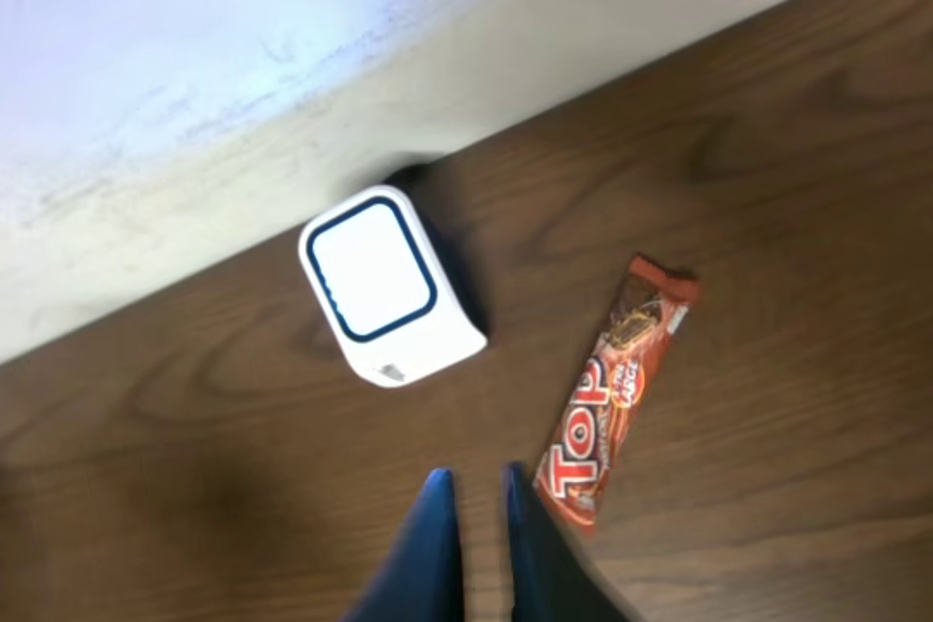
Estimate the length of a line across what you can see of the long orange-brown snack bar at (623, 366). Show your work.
Real span ≈ 17.7 cm
Edge pixels: (559, 511), (665, 273)
Span in pixels = √((665 − 559)² + (511 − 273)²) = 261 px
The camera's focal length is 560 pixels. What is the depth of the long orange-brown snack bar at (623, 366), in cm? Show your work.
Depth = focal length × real span / span in pixels = 560 × 17.7 / 261 = 38.0 cm
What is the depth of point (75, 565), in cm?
50.4
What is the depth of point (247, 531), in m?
0.452
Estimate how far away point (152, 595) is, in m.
0.469
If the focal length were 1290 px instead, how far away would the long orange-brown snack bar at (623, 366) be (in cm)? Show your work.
Depth = focal length × real span / span in pixels = 1290 × 17.7 / 261 = 87.5 cm
